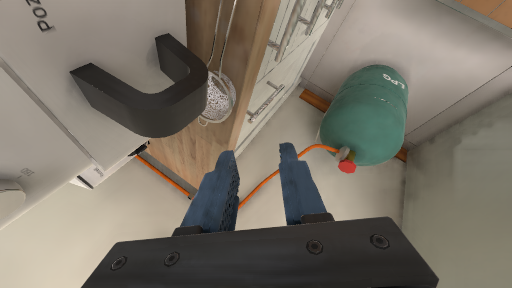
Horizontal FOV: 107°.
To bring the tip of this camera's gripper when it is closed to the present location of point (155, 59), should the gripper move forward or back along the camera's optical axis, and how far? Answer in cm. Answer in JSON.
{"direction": "forward", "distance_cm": 4.3}

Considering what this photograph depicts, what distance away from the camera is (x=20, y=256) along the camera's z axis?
516 mm

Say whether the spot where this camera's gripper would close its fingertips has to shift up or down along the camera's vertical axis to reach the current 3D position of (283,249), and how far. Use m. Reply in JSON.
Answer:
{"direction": "down", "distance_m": 0.016}

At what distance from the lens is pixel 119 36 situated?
15.3 centimetres

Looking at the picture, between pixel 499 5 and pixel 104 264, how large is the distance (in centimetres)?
102.6

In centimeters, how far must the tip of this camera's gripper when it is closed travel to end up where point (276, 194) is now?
67.7

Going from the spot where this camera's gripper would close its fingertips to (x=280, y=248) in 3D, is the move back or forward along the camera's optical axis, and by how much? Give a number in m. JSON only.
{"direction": "back", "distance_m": 0.096}

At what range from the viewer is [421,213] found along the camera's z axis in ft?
2.650

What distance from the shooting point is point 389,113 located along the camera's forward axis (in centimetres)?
65.8

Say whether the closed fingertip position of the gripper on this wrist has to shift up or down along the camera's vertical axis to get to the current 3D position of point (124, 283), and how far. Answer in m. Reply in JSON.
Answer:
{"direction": "down", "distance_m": 0.025}

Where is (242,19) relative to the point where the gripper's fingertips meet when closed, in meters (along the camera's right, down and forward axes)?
(-0.016, -0.141, 0.044)

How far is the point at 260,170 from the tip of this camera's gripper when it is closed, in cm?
69.3

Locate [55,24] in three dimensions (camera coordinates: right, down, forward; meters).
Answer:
(-0.122, -0.073, 0.117)

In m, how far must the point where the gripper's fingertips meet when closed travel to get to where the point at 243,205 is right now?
0.627

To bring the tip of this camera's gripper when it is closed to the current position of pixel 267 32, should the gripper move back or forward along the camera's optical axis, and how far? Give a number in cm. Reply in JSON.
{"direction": "forward", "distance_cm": 6.7}

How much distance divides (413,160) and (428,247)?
518mm

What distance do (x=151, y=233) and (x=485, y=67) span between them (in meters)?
1.385

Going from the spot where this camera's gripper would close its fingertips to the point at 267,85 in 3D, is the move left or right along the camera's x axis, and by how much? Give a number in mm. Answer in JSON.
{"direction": "right", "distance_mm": 30}

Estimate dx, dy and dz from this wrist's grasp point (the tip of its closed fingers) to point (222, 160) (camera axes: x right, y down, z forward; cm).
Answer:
(-2.5, -0.3, -1.9)

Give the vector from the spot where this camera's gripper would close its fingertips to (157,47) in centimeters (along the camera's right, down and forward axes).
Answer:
(-9.8, -10.8, 3.4)
